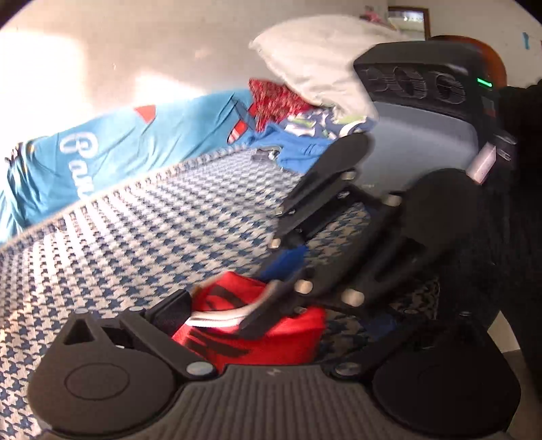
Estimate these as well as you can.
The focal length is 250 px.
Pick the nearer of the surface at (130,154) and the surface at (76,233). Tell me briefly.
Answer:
I'd say the surface at (76,233).
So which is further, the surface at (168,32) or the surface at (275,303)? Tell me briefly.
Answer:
the surface at (168,32)
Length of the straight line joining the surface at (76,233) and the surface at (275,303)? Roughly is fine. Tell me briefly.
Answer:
roughly 0.39 m
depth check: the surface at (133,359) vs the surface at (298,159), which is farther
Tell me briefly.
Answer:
The surface at (298,159) lies farther out.
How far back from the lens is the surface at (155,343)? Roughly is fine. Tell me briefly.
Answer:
The camera is 0.07 m from the surface at (155,343).
